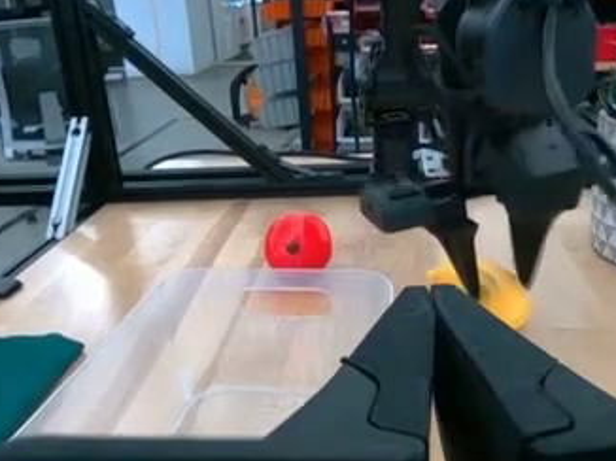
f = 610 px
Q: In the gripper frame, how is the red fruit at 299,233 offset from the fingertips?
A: Left 0.070 m, down 0.152 m and forward 0.387 m.
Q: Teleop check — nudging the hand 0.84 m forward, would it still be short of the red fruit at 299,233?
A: Nope.
